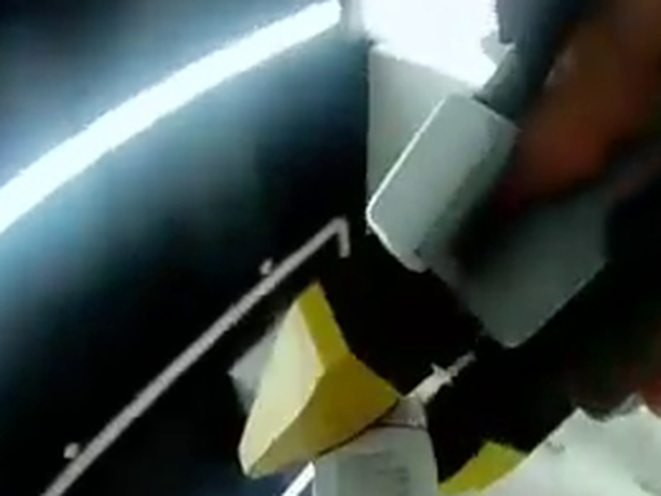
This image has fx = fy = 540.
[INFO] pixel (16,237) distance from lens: 211.0 centimeters
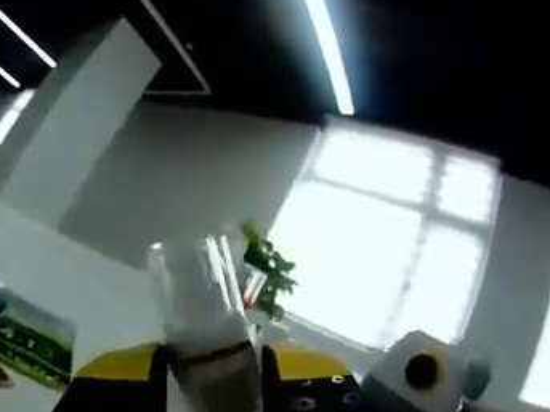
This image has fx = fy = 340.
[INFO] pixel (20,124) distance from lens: 238.5 centimeters
